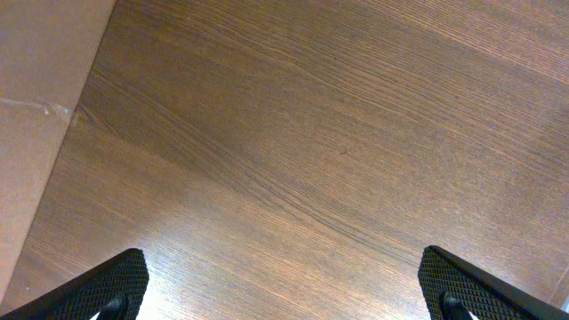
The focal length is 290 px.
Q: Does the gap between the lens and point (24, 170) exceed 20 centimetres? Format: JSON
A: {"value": true}
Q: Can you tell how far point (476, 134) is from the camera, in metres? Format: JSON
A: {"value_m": 0.342}
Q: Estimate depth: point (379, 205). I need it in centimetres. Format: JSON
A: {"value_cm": 35.5}
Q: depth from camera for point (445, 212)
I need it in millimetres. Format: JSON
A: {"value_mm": 347}
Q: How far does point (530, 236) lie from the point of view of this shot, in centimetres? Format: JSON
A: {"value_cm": 33.7}
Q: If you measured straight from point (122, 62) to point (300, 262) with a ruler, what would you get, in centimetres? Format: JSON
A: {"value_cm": 35.7}
